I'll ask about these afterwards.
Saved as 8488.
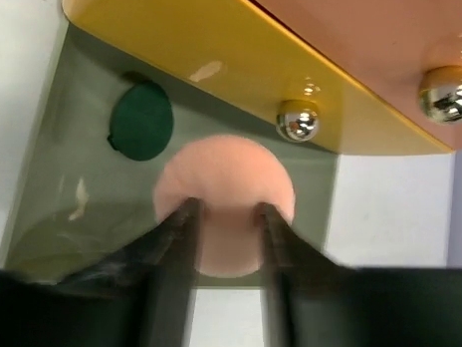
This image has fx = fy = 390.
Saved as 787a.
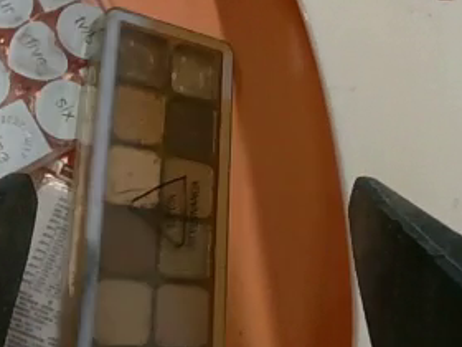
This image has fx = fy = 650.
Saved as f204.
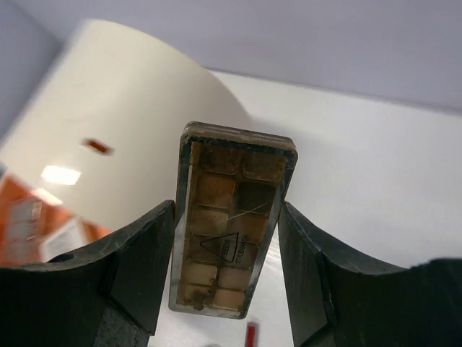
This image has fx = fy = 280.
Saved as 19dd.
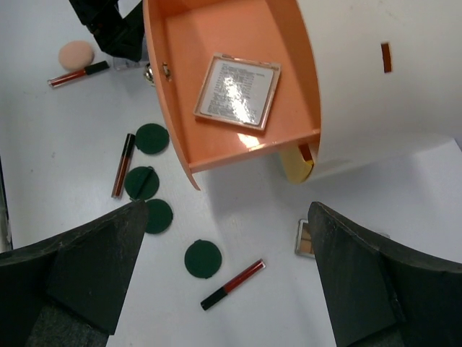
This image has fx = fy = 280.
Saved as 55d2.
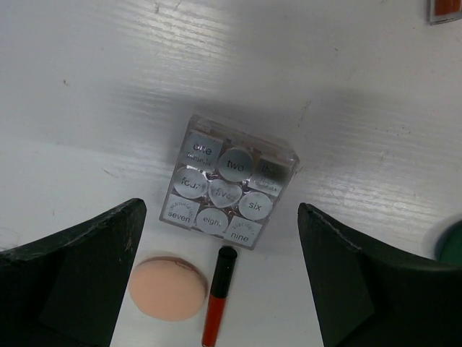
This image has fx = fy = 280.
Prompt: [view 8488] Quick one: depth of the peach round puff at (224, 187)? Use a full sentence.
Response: Seen from the camera, the peach round puff at (224, 187) lies at a depth of 140 mm.

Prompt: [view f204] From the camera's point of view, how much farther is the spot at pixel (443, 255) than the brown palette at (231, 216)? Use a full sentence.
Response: The additional distance from the camera to the spot at pixel (443, 255), beyond the brown palette at (231, 216), is 184 mm.

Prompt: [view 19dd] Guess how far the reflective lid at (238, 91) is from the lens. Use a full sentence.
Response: The estimated depth of the reflective lid at (238, 91) from the camera is 268 mm.

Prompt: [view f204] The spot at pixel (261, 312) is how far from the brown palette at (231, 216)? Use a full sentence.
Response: The Euclidean distance from the brown palette at (231, 216) to the spot at pixel (261, 312) measures 288 mm.

